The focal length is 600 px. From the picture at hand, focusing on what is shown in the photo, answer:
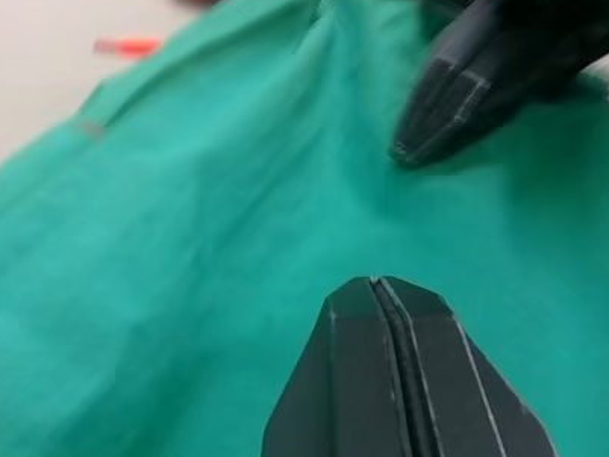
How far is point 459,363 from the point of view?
6.8 centimetres

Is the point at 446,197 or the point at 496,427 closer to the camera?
the point at 496,427

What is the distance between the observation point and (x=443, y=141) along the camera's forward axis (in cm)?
16.7

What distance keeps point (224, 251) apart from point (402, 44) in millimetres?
109

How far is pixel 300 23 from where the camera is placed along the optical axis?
0.206 meters

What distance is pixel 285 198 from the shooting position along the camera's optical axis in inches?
5.94

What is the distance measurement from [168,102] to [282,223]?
57mm

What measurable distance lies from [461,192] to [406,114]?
0.029 metres

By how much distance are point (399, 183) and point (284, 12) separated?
82 mm

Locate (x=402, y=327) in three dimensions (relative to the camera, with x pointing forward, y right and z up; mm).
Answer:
(72, 12, -12)

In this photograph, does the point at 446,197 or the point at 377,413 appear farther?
the point at 446,197

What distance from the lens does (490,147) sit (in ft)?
0.579

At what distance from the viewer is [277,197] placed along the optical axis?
15.0cm

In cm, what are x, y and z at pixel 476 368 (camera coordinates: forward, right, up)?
(6.8, 2.0, -1.6)

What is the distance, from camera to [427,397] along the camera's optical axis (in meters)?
0.063

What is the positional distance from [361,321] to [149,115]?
11.6 cm

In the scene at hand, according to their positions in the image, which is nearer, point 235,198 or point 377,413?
point 377,413

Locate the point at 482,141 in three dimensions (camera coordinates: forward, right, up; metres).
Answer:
(0.178, 0.053, 0.026)

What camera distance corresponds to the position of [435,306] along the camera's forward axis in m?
0.078

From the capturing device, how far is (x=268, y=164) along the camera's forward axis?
15.6 cm
